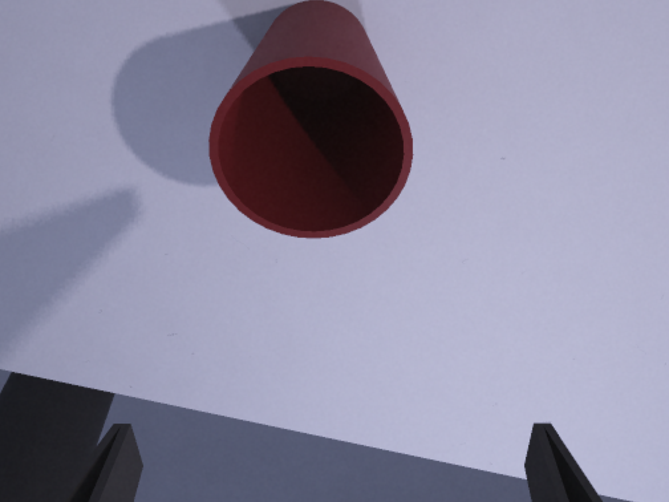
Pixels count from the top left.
which is nearer, the spot at (432, 452) or the spot at (571, 5)
(A) the spot at (432, 452)
(B) the spot at (571, 5)
Answer: (B)
Where along the depth axis is the cup @ (312, 128), counting from the camera?
(A) 0.280 meters
(B) 0.163 meters
Answer: (A)
Does the gap between the lens and the spot at (425, 53) exceed 0.65 meters?
(A) No
(B) Yes
Answer: (A)
How much extra distance from the camera does the spot at (202, 426) have compared with the spot at (661, 9)?
(A) 2.680 meters
(B) 1.618 meters
Answer: (B)
In this picture, how far from the camera is the spot at (491, 55)?
(A) 0.404 meters
(B) 0.288 meters
Answer: (B)
What is the distance between the camera and the spot at (486, 57)?
(A) 0.289 meters
(B) 0.622 meters
(C) 0.134 meters
Answer: (A)
The spot at (661, 9) is how far from the cup @ (312, 128)?
(A) 0.282 meters
(B) 0.087 meters
(C) 0.157 meters
Answer: (C)
I'm wondering how far the spot at (425, 53) is from the spot at (202, 426).
(A) 5.730 meters
(B) 10.342 meters
(C) 1.759 meters
(D) 3.174 meters
Answer: (C)
